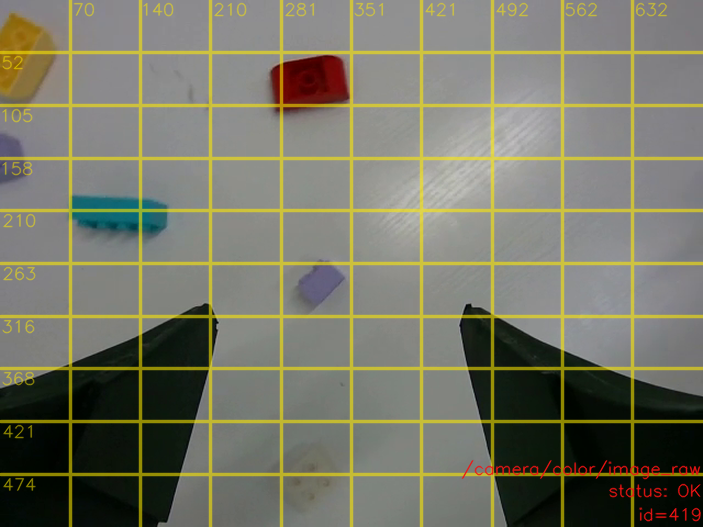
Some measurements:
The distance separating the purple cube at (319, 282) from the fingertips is 18.1 cm.
